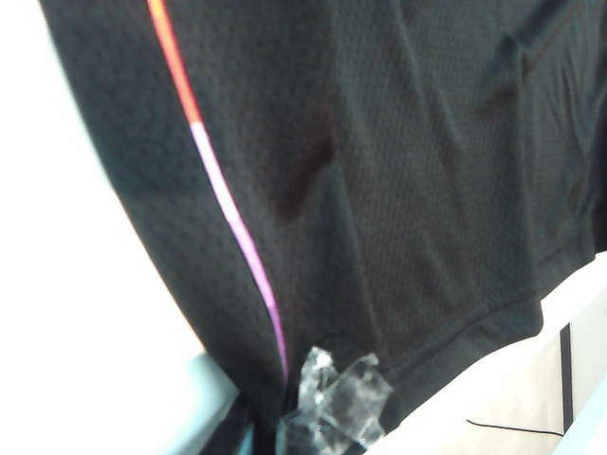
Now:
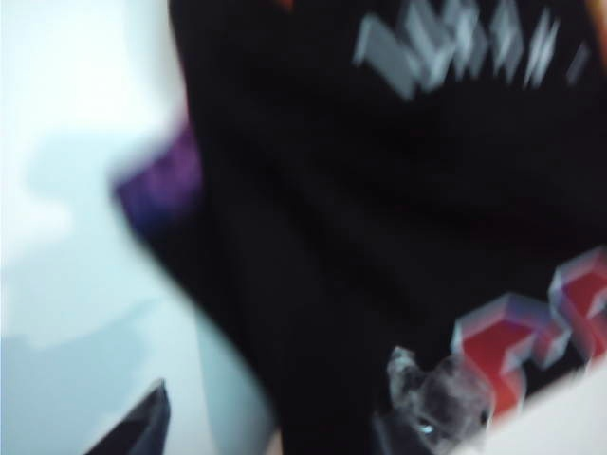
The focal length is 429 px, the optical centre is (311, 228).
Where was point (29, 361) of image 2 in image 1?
out of view
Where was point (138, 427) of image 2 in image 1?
on the gripper
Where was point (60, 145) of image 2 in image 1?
out of view
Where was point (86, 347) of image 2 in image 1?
out of view
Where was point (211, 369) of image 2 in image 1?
out of view
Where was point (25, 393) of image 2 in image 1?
out of view
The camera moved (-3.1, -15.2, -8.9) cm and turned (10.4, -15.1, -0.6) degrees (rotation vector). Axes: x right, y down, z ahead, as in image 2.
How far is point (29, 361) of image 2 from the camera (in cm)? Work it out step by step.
Same point in image 1: out of view, so can't triangulate
Depth ≈ 13.7 cm
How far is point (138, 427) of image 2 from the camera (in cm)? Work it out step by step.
Same point in image 1: it moves with the camera, so can't triangulate
Depth ≈ 8.1 cm
